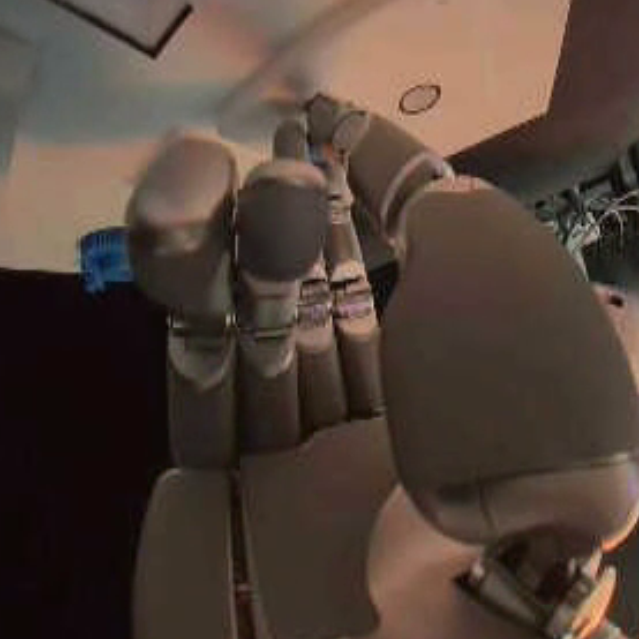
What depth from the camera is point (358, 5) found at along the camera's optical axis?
8.1 centimetres

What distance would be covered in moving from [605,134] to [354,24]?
1.180 feet

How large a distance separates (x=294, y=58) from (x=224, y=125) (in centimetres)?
4.4

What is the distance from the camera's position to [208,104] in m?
0.114

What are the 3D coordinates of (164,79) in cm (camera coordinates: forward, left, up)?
(9.6, 6.1, 6.5)

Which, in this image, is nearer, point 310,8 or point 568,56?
point 310,8

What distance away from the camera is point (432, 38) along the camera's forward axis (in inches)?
3.83

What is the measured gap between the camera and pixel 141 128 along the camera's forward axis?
0.116 meters

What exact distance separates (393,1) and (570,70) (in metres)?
0.144

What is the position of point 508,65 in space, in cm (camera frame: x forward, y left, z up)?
(11.8, -9.5, 10.4)

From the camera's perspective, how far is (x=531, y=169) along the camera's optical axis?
0.969ft

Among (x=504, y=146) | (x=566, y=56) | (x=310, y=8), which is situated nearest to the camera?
(x=310, y=8)

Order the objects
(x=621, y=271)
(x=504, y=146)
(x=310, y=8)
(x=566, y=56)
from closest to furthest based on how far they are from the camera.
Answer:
(x=310, y=8)
(x=566, y=56)
(x=504, y=146)
(x=621, y=271)

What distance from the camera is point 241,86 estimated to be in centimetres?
10.9

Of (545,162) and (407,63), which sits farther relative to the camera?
(545,162)

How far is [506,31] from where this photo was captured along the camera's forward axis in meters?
0.095

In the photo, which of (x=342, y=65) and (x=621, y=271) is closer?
(x=342, y=65)

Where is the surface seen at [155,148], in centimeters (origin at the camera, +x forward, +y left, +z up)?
(13.1, 8.0, 5.8)

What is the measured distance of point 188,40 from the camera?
0.083 m

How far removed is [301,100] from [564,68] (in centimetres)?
16.3

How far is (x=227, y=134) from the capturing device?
0.434 feet

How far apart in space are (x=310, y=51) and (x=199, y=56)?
0.131 ft

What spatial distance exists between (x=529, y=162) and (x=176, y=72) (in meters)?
0.343
